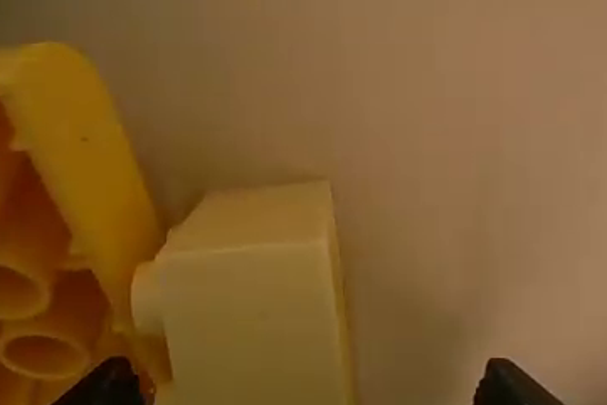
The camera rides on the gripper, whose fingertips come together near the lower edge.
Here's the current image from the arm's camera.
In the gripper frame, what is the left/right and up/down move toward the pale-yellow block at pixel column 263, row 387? 0.2 inches left and 0.5 inches up
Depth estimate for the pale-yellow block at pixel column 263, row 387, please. 3.2 inches
